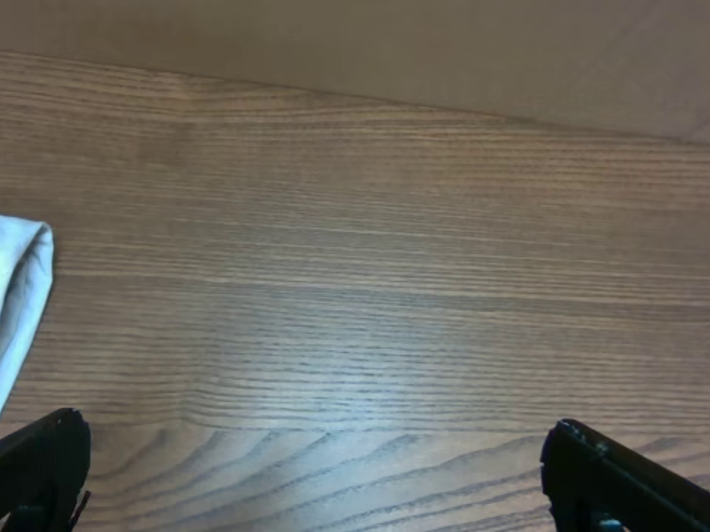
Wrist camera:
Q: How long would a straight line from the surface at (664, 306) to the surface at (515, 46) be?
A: 228 mm
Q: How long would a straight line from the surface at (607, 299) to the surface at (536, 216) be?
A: 81 mm
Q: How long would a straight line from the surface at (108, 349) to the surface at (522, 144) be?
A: 354 mm
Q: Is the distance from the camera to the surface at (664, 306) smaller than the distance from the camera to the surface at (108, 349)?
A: No
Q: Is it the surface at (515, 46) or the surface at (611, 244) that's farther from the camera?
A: The surface at (611, 244)
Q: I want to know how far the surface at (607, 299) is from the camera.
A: 374 mm
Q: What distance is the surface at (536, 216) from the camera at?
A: 389 mm
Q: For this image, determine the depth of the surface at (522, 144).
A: 416 mm
